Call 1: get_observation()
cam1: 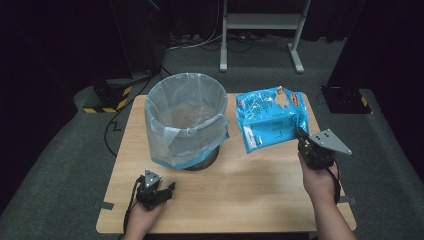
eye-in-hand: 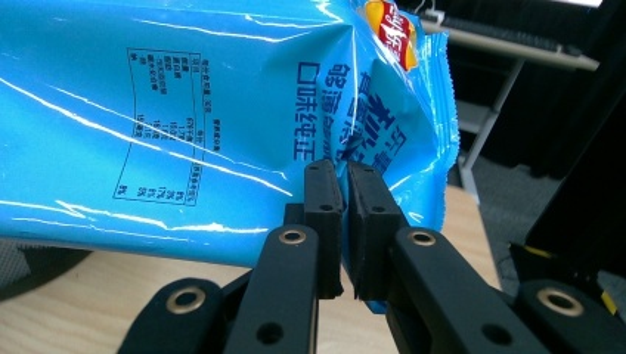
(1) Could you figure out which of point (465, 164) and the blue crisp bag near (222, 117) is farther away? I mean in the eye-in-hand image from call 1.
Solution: point (465, 164)
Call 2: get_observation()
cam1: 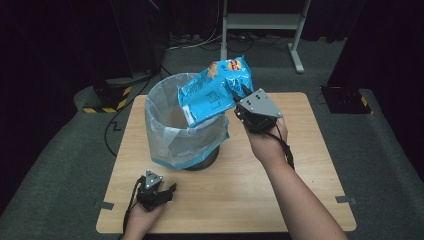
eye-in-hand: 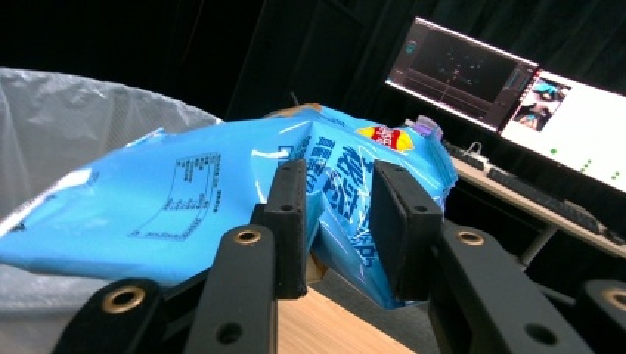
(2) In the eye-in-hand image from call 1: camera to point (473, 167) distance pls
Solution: 1.94 m
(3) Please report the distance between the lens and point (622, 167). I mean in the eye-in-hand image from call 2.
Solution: 1.30 m
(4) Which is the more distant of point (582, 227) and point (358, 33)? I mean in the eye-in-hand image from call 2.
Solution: point (358, 33)
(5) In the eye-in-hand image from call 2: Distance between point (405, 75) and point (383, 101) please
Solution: 0.29 m
